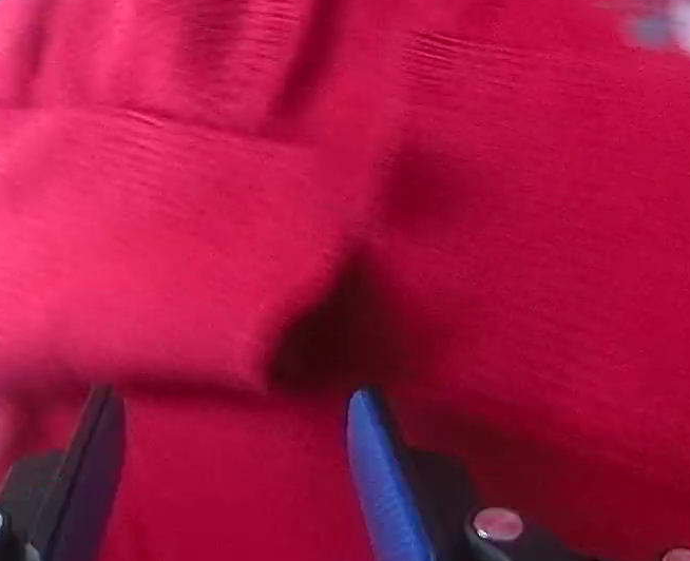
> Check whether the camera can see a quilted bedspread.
no
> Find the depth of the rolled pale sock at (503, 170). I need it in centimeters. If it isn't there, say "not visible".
not visible
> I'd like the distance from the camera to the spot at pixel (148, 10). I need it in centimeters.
16.7
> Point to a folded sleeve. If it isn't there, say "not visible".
(43, 229)
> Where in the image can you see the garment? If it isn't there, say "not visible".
(600, 240)
